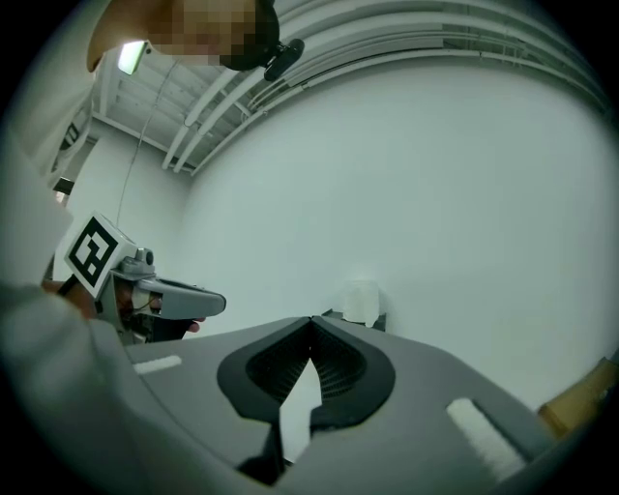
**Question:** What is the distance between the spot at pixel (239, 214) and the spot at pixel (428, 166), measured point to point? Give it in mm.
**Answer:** ~931 millimetres

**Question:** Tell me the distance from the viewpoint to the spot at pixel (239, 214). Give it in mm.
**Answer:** Close to 809 millimetres.

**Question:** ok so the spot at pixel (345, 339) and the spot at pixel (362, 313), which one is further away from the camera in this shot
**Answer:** It's the spot at pixel (362, 313).

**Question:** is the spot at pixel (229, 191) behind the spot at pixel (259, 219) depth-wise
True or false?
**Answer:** True

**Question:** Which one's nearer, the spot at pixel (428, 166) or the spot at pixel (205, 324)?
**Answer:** The spot at pixel (428, 166), it seems.

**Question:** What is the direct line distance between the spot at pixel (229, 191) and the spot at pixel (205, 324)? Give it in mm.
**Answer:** Around 945 millimetres.

